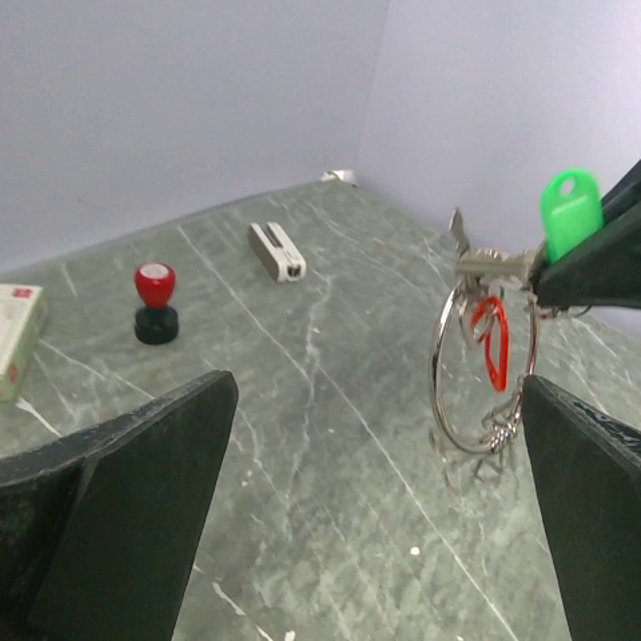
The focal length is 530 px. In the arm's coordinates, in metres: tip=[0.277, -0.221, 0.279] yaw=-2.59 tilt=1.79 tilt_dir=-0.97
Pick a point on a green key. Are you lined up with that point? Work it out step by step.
Green key: at (572, 207)
Where the gripper would land, going straight down: below the picture
Error right in the picture ≈ 0.050 m
Error up in the picture ≈ 0.060 m
Picture right, in the arm's axes = (cos(yaw), sin(yaw)) = (cos(-2.59), sin(-2.59)) = (-0.852, -0.524)
Picture up, in the arm's axes = (-sin(yaw), cos(yaw)) = (0.524, -0.852)
Move = error right · picture right + error up · picture up = 0.050 · (-0.852, -0.524) + 0.060 · (0.524, -0.852) = (-0.011, -0.077) m
New position = tip + move = (0.277, -0.221) + (-0.011, -0.077) = (0.266, -0.298) m
Length of the move = √((-0.011)² + (-0.077)²) = 0.078 m
Lined up (within 0.02 m)? 0.078 ≥ 0.02, so no
